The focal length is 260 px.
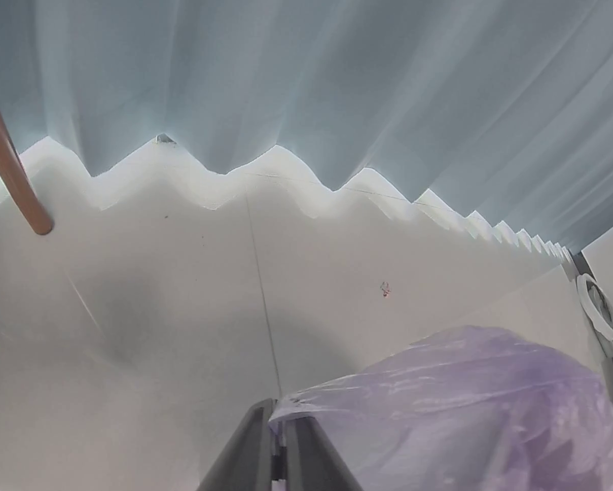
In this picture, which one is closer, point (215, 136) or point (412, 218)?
point (215, 136)

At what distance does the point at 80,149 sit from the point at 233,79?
21.4 cm

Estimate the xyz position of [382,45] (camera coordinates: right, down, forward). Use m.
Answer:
(0.105, -0.262, 0.296)

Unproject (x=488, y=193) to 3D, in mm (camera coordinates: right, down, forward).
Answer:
(465, -138, 604)

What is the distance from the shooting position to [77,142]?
24.2cm

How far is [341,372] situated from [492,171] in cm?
58.6

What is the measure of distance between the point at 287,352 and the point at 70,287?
0.268 metres

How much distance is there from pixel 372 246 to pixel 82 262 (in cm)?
45.0

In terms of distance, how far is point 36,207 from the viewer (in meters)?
0.210

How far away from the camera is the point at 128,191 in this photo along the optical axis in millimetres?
327

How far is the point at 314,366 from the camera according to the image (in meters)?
0.298

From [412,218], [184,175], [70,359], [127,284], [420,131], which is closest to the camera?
[70,359]

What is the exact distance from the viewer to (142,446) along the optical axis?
173 millimetres

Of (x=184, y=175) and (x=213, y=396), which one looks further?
(x=184, y=175)

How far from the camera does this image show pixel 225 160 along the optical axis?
1.159 feet

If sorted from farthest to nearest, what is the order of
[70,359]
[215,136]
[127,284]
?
1. [215,136]
2. [127,284]
3. [70,359]

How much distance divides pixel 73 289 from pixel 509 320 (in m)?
0.863

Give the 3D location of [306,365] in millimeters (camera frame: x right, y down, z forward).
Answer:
(2, 144, 295)

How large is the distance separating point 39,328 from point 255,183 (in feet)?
1.240

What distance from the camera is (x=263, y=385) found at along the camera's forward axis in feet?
0.856

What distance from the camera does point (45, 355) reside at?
0.172m

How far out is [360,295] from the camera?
39.5cm

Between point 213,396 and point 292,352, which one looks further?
point 292,352
